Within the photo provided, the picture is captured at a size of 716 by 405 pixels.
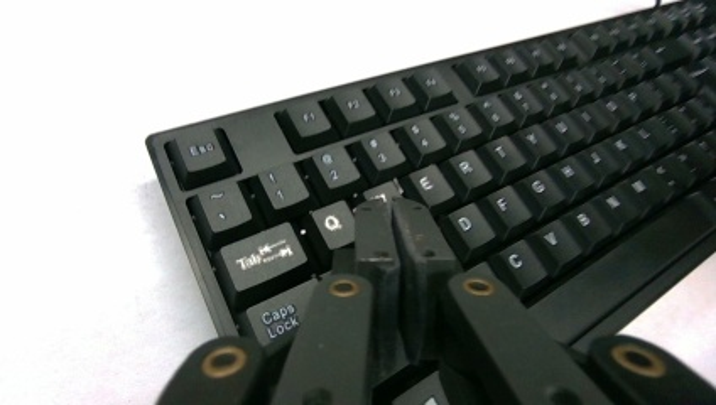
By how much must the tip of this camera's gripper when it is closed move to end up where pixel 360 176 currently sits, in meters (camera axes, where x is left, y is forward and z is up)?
(0.009, 0.011, 0.016)

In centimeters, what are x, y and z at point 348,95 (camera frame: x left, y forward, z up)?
(0.4, 14.0, 4.1)

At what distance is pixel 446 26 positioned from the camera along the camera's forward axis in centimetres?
21.4

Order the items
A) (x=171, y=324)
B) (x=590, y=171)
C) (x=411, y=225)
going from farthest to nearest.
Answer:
(x=590, y=171)
(x=171, y=324)
(x=411, y=225)

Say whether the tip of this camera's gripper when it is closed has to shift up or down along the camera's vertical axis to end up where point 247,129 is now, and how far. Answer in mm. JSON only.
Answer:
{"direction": "up", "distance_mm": 33}

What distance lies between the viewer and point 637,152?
16.2 centimetres

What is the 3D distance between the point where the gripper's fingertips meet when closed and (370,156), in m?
0.029

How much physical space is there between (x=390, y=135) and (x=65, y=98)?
4.97 inches

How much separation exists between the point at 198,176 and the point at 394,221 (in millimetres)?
64

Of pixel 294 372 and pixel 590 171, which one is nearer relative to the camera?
pixel 294 372

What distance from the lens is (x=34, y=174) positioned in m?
0.124

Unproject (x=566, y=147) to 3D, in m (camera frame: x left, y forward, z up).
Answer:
(-0.089, 0.155, 0.023)

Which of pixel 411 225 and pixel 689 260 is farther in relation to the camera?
pixel 689 260

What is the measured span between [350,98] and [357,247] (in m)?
0.078

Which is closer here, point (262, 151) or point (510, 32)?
point (262, 151)

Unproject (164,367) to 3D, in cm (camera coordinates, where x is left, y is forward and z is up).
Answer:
(5.6, 10.6, -4.8)

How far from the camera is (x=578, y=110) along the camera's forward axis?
0.167m

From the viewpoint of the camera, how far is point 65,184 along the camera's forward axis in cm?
12.4

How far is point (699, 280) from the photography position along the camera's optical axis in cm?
16.2

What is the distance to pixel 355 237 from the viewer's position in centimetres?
8.3

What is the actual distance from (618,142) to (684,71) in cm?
8.8

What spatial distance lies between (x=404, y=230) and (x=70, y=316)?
10.1 cm

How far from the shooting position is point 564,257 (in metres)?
0.128

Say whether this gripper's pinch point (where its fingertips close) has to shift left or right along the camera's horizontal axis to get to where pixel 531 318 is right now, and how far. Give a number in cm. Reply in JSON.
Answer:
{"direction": "right", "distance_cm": 1.8}

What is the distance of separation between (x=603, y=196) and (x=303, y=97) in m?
0.125

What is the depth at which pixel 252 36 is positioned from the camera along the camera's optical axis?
0.581ft

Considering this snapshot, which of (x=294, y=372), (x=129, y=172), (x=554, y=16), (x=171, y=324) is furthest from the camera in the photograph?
(x=554, y=16)
